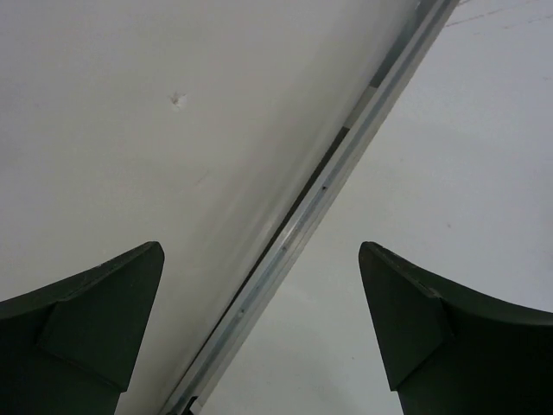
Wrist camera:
I need to know which of the metal rail at (x=320, y=199) and point (x=346, y=103) is farther from the camera.
Checking the metal rail at (x=320, y=199) against point (x=346, y=103), the farther from the camera turns out to be point (x=346, y=103).
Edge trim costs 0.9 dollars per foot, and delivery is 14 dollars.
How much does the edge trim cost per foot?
0.9 dollars
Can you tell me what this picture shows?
Two dark gripper fingers are held open in front of plain pale surfaces divided by a long diagonal strip.
The point at (x=130, y=130) closer than 5 in to the lens? Yes or no?
no
What's the range from the camera to point (x=192, y=343)? Measure in inches.
The camera is separated from point (x=192, y=343) by 13.6 in.
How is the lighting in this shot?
Dim and greyish
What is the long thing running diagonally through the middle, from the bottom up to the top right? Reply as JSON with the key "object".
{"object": "metal rail or strip"}
